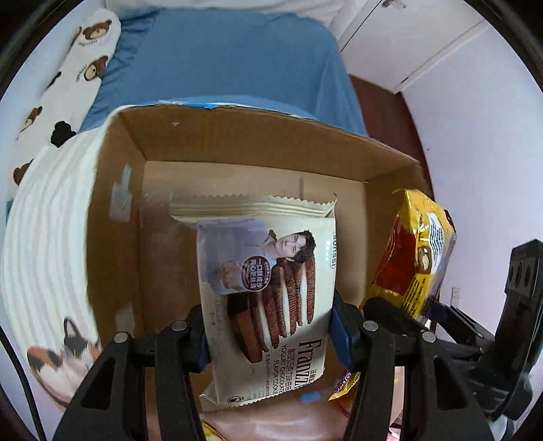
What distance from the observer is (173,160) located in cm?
20.0

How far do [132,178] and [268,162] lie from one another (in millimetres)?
146

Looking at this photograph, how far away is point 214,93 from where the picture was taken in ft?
2.023

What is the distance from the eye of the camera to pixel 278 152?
200 millimetres

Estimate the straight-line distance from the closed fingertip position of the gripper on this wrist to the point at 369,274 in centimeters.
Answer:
20.4

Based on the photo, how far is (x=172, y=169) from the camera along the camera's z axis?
200mm

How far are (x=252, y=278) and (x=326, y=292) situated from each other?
3.6 cm

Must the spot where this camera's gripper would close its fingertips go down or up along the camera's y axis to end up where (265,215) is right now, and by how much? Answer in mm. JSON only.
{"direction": "up", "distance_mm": 40}

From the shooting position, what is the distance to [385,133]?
4.645 ft

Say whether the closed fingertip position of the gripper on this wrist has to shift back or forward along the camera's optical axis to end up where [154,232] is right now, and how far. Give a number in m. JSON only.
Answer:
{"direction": "forward", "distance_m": 0.062}

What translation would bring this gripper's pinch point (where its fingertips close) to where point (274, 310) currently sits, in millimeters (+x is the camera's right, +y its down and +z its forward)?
(1, -1, -49)

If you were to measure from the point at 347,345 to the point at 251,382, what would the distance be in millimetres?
50

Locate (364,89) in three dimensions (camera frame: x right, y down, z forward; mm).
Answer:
(820, -1268, 1435)

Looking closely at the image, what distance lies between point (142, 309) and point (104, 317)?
8.0 centimetres

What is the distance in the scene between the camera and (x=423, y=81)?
1.224m

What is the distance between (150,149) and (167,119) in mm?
57

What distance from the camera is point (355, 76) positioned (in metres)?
1.436

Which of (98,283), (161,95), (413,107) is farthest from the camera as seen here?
(413,107)

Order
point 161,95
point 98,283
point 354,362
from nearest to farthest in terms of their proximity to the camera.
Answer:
point 354,362, point 98,283, point 161,95

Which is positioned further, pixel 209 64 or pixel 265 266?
pixel 209 64

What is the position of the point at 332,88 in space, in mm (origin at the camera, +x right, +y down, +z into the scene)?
(253, -607, 719)

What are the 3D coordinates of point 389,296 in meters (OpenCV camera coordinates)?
(0.078, 0.045, 0.121)

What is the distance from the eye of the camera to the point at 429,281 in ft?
0.327

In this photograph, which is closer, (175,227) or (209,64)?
(175,227)

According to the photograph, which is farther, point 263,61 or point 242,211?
point 263,61

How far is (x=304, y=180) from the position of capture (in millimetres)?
247

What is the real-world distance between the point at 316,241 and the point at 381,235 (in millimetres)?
233
